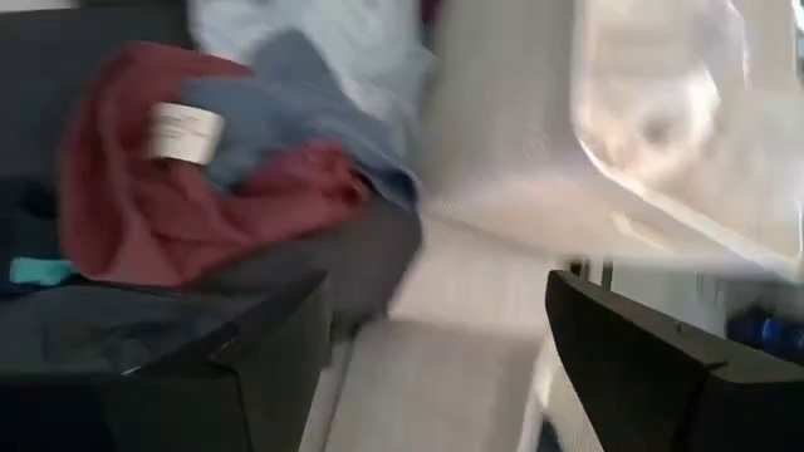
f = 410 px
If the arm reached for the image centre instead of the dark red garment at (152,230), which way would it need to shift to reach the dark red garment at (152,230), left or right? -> left
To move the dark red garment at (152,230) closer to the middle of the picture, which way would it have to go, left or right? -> right
